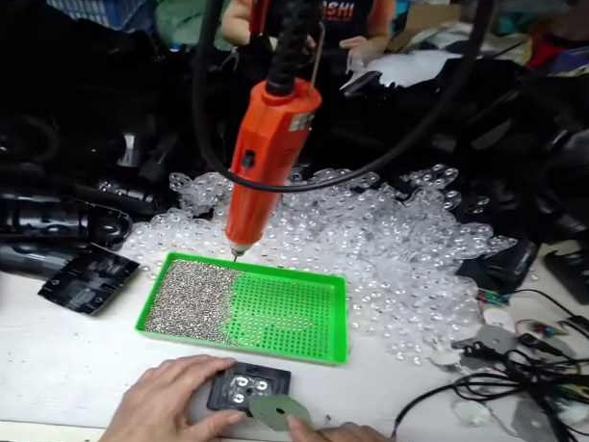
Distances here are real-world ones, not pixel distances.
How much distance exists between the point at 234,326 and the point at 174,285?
105mm

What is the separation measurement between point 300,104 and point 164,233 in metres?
0.350

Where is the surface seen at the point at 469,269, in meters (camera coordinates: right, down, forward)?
(0.251, 0.099, 0.504)

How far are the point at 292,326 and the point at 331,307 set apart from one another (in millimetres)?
66

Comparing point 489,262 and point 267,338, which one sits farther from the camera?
point 489,262

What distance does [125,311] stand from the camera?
0.343 m

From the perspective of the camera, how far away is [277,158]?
0.181 m

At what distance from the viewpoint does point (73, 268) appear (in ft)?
1.104

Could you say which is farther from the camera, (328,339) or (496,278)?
(496,278)

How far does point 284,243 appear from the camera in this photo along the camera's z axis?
0.478 meters

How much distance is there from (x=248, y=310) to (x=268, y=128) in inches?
11.97

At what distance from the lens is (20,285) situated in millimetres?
330

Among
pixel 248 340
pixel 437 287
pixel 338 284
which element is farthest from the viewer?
pixel 437 287

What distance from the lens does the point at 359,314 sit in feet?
1.389

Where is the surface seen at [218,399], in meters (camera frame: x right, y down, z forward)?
(-0.074, 0.242, 0.270)

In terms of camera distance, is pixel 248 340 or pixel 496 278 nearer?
pixel 248 340

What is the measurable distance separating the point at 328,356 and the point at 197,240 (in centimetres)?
28.1

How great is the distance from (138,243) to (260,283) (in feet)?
0.636

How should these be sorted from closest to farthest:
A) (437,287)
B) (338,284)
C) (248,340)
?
(248,340) → (338,284) → (437,287)

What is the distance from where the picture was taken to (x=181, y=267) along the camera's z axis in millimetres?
390

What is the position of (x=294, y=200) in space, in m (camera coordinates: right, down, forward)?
(-0.003, -0.041, 0.503)

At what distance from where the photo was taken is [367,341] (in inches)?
15.65

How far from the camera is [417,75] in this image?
88.8 cm
